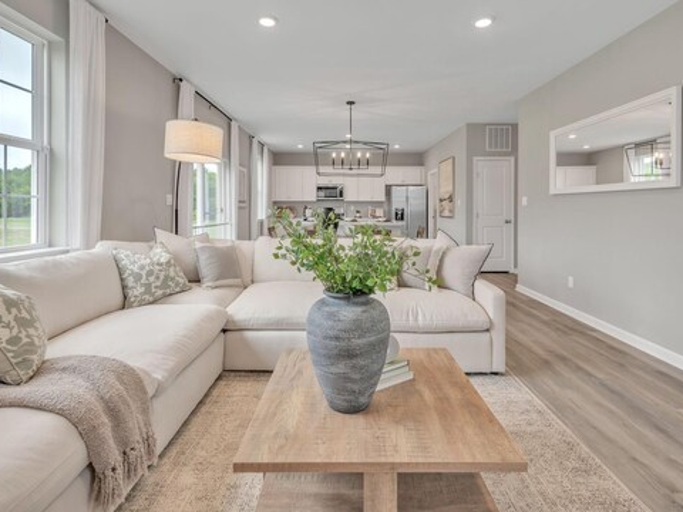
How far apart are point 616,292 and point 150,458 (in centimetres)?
371

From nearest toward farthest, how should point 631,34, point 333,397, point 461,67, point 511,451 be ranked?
point 511,451, point 333,397, point 631,34, point 461,67

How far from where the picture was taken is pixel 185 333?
2201 millimetres

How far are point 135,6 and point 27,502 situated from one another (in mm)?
3320

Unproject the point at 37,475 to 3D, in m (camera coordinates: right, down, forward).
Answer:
(-0.74, 0.54, 1.10)

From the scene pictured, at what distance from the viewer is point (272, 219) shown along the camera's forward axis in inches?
67.2

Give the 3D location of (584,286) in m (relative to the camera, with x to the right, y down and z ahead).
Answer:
(2.32, 0.29, 4.24)

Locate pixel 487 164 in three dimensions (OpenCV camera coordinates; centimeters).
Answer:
(240, -151, 733)

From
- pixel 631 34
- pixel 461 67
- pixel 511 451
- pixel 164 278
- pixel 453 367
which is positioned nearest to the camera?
pixel 511 451

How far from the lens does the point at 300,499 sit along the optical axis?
1.33m

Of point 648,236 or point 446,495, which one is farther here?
point 648,236

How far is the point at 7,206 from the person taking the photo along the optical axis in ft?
9.23

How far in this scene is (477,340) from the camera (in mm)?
2789

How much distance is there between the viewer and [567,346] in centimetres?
346

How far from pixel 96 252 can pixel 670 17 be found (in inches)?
164

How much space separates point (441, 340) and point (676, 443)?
1.22m

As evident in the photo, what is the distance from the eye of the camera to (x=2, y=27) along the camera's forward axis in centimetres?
273

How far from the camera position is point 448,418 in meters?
1.36

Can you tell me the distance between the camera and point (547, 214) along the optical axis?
198 inches

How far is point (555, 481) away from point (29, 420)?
180 cm

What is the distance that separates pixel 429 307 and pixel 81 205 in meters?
2.47

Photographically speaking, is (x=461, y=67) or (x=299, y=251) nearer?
(x=299, y=251)
